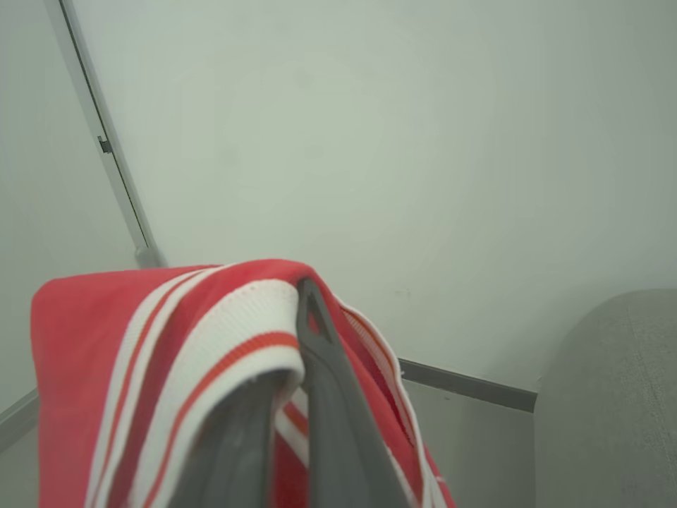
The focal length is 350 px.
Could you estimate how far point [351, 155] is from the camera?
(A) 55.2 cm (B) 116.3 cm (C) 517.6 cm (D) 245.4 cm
A
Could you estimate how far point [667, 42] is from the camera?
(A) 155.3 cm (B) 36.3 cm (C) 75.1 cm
B
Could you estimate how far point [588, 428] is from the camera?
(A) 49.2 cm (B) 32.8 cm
B
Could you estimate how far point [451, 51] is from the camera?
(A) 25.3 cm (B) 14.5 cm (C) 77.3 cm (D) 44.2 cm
D
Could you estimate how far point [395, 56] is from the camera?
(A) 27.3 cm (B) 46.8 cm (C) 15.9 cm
B
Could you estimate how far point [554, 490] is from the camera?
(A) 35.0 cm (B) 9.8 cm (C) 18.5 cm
A
